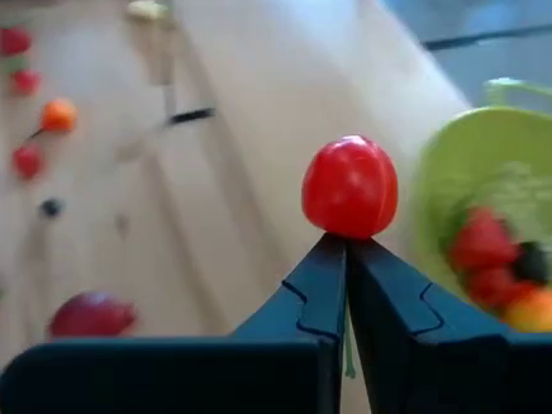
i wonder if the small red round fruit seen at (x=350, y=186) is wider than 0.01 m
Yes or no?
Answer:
Yes.
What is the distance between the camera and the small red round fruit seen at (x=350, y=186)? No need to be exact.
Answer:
The camera is 0.10 m from the small red round fruit seen at (x=350, y=186).
